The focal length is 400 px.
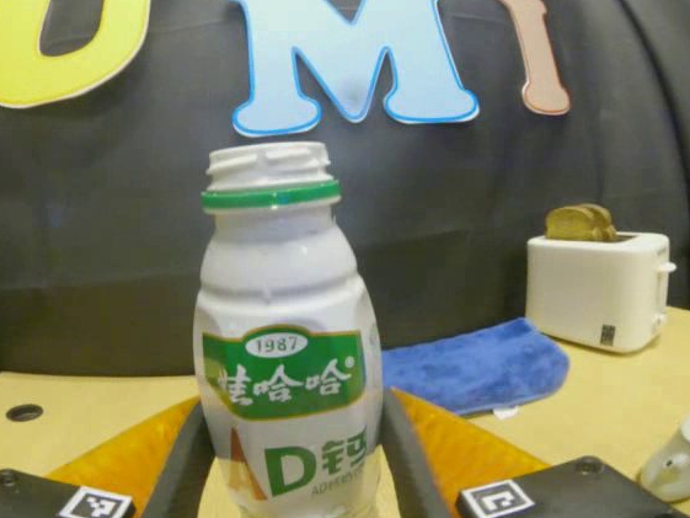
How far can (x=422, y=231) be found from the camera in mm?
579

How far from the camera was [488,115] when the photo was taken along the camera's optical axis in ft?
1.935

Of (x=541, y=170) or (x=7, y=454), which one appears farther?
(x=541, y=170)

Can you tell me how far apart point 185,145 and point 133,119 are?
89 mm

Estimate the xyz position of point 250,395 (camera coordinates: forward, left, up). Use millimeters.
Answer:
(99, 24, -43)

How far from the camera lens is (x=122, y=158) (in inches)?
17.84

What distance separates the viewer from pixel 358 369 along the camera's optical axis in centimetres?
10.9

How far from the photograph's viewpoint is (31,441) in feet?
1.024

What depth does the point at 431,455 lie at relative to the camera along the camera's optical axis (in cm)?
9.8

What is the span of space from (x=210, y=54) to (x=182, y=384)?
0.549 m

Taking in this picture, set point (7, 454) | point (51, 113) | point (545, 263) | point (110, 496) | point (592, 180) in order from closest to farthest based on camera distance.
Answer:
point (110, 496), point (7, 454), point (51, 113), point (545, 263), point (592, 180)

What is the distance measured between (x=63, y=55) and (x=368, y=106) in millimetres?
482

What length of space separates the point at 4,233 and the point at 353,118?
55.6 cm

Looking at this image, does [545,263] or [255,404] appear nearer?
[255,404]

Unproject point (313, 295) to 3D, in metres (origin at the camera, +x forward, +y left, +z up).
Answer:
(0.102, 0.008, -0.011)

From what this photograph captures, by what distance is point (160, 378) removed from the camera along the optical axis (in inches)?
20.85

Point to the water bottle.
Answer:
[288, 366]

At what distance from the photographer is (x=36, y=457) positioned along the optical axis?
28.4 cm
